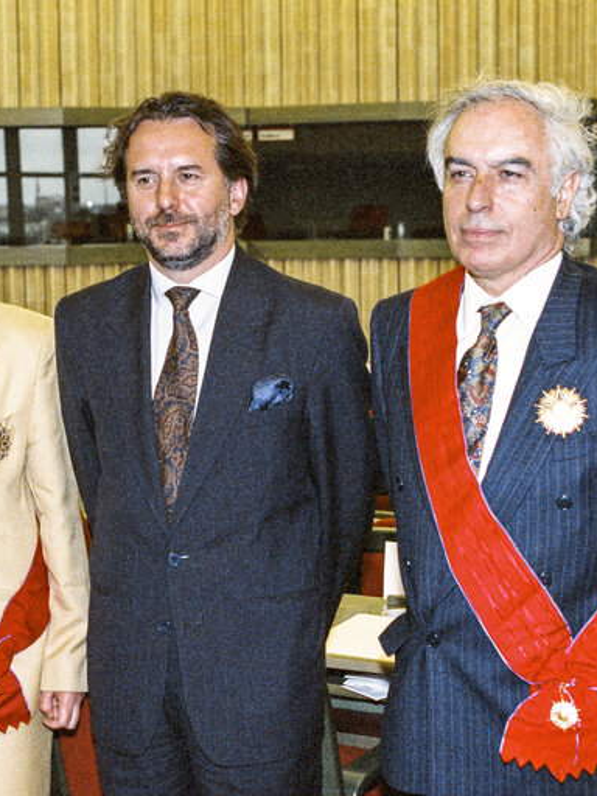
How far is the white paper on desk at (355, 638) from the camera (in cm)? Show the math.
Opposite edges: (326, 655), (388, 655)
Physical size ≈ 16.9 cm
Size in pixels = 388 - 326 = 62 px
Focal length ≈ 1250 px
Distance = focal length * physical size / size in pixels = 1250 * 16.9 / 62 = 340.7 cm
